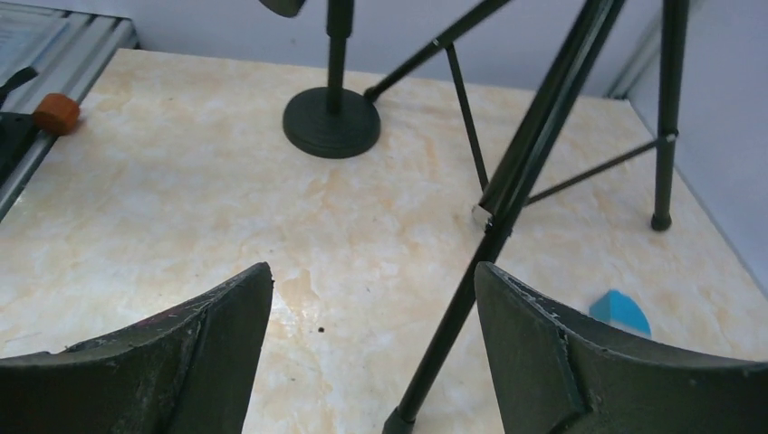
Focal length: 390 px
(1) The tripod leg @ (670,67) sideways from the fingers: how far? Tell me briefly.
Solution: It's 19.5 cm to the right.
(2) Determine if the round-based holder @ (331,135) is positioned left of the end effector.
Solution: yes
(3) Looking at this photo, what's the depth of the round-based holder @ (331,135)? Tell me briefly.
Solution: 41.2 cm, roughly.
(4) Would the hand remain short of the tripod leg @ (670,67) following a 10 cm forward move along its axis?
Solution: yes
